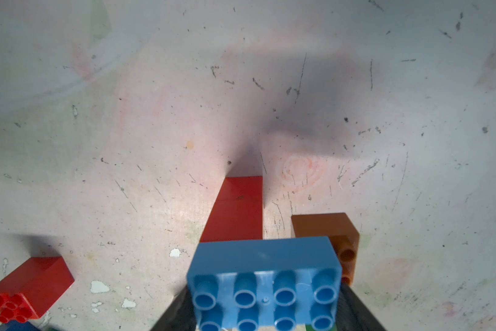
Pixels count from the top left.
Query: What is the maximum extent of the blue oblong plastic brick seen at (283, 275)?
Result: 57mm
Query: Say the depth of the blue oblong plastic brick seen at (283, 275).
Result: 78mm
